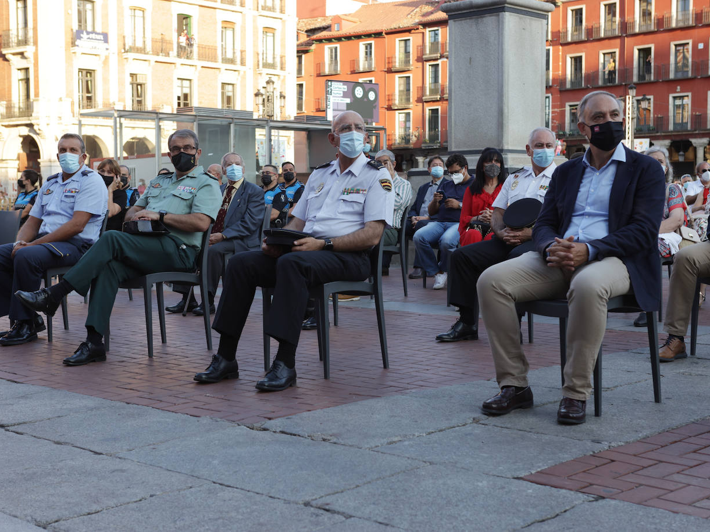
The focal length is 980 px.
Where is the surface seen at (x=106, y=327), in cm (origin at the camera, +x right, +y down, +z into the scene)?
(-165, 41, 643)

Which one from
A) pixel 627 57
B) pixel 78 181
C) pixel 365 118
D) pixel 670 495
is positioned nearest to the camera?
pixel 670 495

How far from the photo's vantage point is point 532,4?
1136 cm

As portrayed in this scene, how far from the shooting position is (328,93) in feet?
99.4

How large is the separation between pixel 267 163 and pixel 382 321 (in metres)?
24.2

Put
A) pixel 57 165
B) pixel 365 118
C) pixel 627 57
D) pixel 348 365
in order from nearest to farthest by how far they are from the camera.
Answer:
pixel 348 365 < pixel 365 118 < pixel 57 165 < pixel 627 57

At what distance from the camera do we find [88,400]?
4964 mm

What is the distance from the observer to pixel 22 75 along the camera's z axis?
153ft

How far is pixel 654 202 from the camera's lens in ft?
15.3

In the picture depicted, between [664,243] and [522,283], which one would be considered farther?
[664,243]

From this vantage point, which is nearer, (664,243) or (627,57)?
(664,243)

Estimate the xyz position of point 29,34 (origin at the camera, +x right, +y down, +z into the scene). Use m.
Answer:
(-15.24, -10.86, 45.54)

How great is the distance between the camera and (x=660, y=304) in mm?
4659

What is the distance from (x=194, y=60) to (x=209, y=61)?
94 centimetres

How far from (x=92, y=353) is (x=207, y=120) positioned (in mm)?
21991

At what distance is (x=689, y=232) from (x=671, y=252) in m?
0.52

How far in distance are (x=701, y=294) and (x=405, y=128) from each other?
191ft

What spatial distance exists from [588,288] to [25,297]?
362cm

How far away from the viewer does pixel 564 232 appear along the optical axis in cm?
491

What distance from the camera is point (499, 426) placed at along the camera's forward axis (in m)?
4.27

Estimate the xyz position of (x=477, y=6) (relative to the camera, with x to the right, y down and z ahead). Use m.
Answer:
(1.40, -2.97, 11.16)

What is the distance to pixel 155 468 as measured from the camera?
144 inches

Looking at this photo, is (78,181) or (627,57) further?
(627,57)
